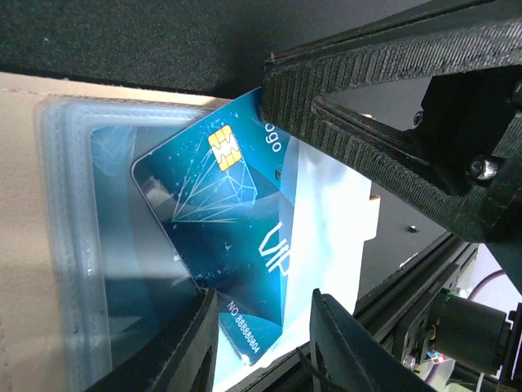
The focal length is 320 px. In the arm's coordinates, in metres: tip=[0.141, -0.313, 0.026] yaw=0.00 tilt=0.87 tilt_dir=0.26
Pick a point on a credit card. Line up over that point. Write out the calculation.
Credit card: at (232, 237)
Spot straight below the gripper: (231, 291)
Error right in the image ≈ 0.000 m
Error up in the image ≈ 0.019 m
Image right, in the arm's axes = (cos(yaw), sin(yaw)) = (cos(0.00), sin(0.00)) = (1.000, 0.000)
Image up, in the arm's axes = (-sin(yaw), cos(yaw)) = (0.000, 1.000)
Move = error right · image right + error up · image up = 0.000 · (1.000, 0.000) + 0.019 · (0.000, 1.000) = (0.000, 0.019) m
Goal = tip + move = (0.141, -0.313) + (0.000, 0.019) = (0.141, -0.294) m
Length of the move = √(0.000² + 0.019²) = 0.019 m
Lined up before moving (within 0.02 m)? 0.019 < 0.02, so yes
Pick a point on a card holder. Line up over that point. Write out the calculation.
Card holder: at (75, 220)
Spot straight below the gripper: (231, 291)
Error right in the image ≈ -0.041 m
Error up in the image ≈ 0.034 m
Image right, in the arm's axes = (cos(yaw), sin(yaw)) = (cos(0.00), sin(0.00)) = (1.000, 0.000)
Image up, in the arm's axes = (-sin(yaw), cos(yaw)) = (0.000, 1.000)
Move = error right · image right + error up · image up = -0.041 · (1.000, 0.000) + 0.034 · (0.000, 1.000) = (-0.041, 0.034) m
Goal = tip + move = (0.141, -0.313) + (-0.041, 0.034) = (0.100, -0.279) m
Length of the move = √((-0.041)² + 0.034²) = 0.053 m
Lined up before moving (within 0.02 m)? 0.053 ≥ 0.02, so no
